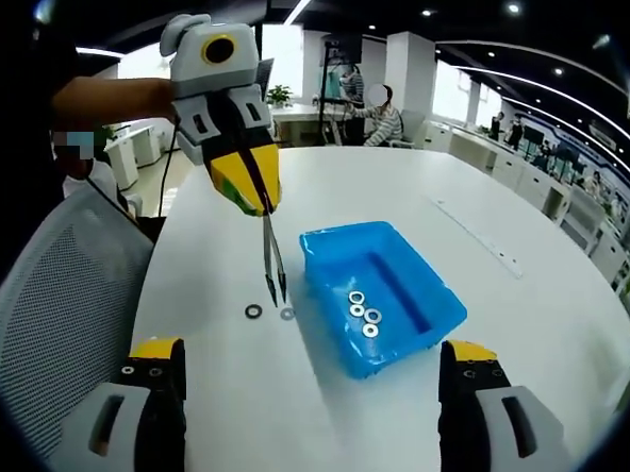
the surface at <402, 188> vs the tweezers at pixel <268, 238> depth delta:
36.9 centimeters.
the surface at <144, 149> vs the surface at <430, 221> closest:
The surface at <430, 221>.
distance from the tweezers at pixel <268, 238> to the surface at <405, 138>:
231.1 centimeters.
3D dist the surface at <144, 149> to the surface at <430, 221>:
425.6 centimeters.
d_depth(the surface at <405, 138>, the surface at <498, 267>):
171.1 centimeters.
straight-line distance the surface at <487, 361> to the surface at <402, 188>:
50.8 centimeters.
